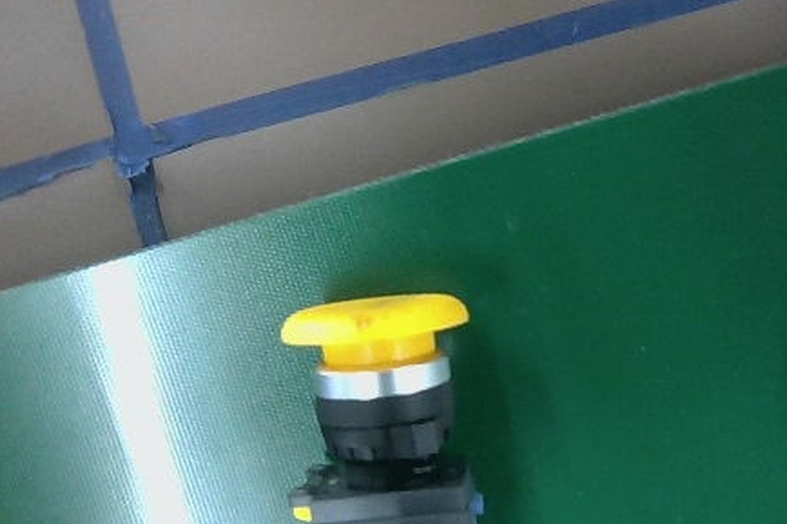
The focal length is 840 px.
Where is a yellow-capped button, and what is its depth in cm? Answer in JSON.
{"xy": [365, 332], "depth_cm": 17.8}
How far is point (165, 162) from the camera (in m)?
0.265
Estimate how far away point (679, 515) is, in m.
0.202
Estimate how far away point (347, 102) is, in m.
0.266
